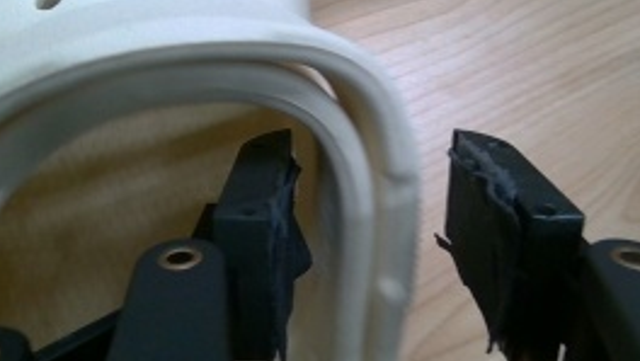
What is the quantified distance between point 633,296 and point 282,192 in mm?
51

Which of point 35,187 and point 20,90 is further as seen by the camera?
point 35,187

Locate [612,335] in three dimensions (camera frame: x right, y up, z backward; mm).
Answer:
(36, -19, -64)

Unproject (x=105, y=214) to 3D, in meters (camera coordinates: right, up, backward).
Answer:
(-0.064, -0.010, -0.158)

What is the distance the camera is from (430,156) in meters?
0.19

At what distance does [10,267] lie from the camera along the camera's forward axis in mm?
147

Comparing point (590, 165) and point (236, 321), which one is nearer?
point (236, 321)

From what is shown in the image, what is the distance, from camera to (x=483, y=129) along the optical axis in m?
0.20

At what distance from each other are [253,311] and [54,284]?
0.10 m

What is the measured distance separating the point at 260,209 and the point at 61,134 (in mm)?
31

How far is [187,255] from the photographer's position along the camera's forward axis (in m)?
0.08

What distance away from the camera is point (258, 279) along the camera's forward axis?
0.251 ft

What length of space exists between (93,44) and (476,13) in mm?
191

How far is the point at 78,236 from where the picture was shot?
154 mm

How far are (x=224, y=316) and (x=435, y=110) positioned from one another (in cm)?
15.6

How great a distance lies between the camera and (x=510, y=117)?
210mm

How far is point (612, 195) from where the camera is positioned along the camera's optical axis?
211 millimetres

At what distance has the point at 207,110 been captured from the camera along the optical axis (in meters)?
0.18

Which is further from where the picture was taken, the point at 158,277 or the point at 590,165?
the point at 590,165

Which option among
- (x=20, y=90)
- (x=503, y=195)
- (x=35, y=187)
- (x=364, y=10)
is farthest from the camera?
(x=364, y=10)

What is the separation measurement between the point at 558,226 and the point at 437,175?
115 mm

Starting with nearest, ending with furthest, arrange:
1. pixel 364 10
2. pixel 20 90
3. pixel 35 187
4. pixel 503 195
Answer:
pixel 20 90
pixel 503 195
pixel 35 187
pixel 364 10

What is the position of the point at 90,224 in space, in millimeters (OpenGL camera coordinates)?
(-68, -13, -156)
